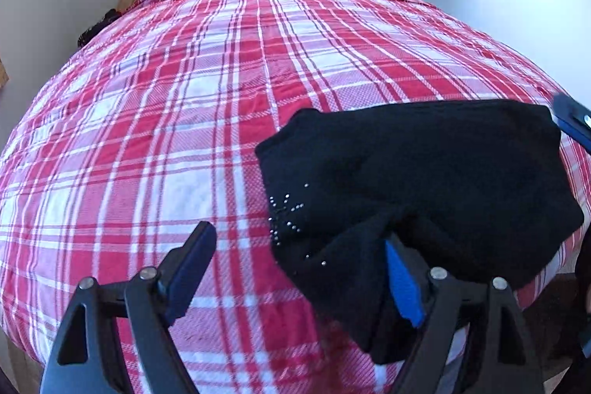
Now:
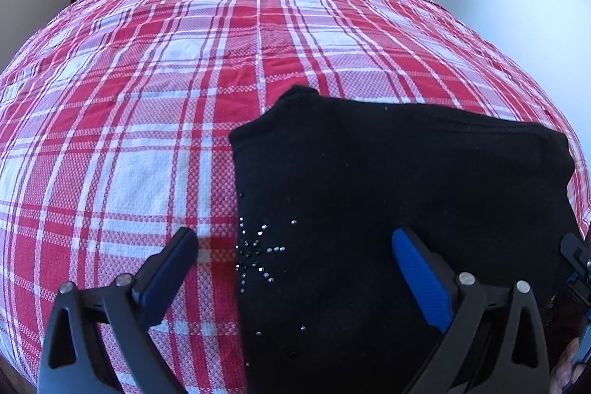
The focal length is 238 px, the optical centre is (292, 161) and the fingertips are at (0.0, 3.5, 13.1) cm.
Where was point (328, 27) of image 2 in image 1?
[324, 50]
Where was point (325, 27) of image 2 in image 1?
[321, 50]
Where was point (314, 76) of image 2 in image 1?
[316, 96]
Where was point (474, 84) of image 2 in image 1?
[458, 78]
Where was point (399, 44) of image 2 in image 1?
[388, 54]
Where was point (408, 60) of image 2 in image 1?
[395, 68]
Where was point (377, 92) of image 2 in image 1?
[369, 101]
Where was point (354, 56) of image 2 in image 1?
[348, 73]
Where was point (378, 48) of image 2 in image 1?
[369, 62]
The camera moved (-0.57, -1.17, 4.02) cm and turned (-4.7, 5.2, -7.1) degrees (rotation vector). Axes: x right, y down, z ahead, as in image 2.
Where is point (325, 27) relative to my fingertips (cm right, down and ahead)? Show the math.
In image 1: (321, 50)
Lens distortion: too large to triangulate
Depth ~ 25.6 cm
Right of the camera ~ 4.0 cm
Down from the camera ~ -16.4 cm
Offset = (right, down, depth) - fingertips = (4.0, -16.4, 25.6) - (0.0, 3.5, 13.1) = (4.0, -19.9, 12.5) cm
Is that point where the fingertips would close? no
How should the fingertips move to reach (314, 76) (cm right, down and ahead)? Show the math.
In image 1: (316, 96)
Lens distortion: small
With the camera's turn undone = (316, 96) rotated by (4.7, -5.2, 7.1) degrees = (304, 77)
Shift in x = 304 - 314 = -10 px
Pixels from centre = 304 - 292 = 12 px
Depth = (focal length * move right - pixels from centre * move ahead) / shift = (238 * (-0.57) - 12 * 4.02) / (-10) = (-135.66 - 48.24) / (-10) = -183.9 / (-10) = 18.4 cm
Right of the camera ~ 1.8 cm
Down from the camera ~ -6.9 cm
Offset = (right, down, depth) - fingertips = (1.8, -6.9, 18.4) - (0.0, 3.5, 13.1) = (1.8, -10.4, 5.3) cm
Is that point where the fingertips would close? no
